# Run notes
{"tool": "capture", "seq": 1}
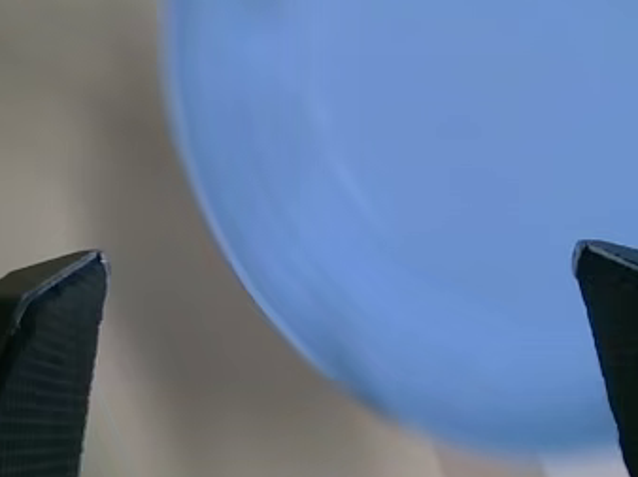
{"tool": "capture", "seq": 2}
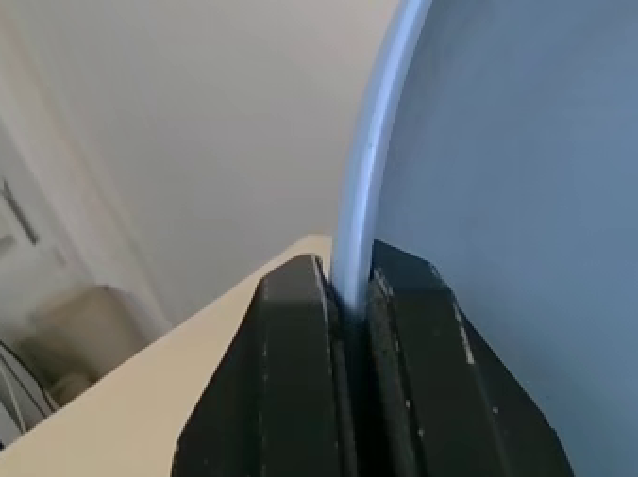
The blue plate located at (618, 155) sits 139 mm from the camera.
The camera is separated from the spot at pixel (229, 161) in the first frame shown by 168 mm.
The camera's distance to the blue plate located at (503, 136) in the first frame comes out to 195 mm.
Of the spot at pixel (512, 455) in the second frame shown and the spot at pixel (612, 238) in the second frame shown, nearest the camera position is the spot at pixel (512, 455) in the second frame shown.
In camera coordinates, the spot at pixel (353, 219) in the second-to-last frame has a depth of 182 mm.
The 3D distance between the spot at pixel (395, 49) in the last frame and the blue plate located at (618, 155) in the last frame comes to 70 mm.
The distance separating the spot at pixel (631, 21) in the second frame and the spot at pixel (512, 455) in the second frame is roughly 102 mm.
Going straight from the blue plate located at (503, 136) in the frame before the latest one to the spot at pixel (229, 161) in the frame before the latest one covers 73 mm.
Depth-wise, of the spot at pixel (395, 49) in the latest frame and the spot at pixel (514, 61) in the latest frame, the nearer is the spot at pixel (395, 49) in the latest frame.
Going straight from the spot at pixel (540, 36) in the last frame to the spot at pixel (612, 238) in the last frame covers 39 mm.
